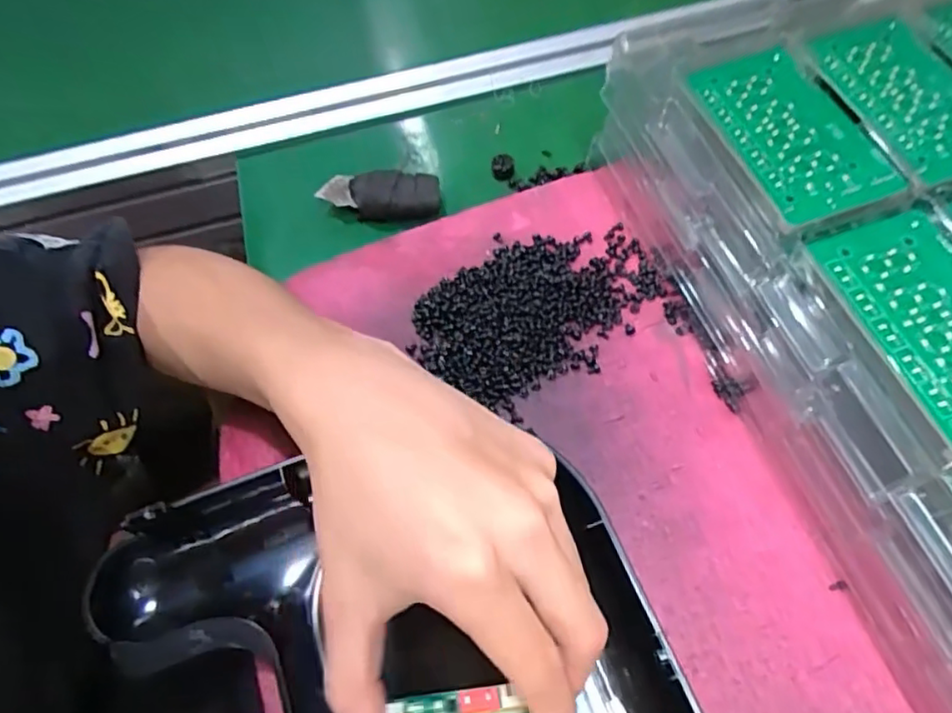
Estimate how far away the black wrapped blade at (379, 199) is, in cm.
39.2
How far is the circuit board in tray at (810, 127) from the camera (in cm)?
30.7
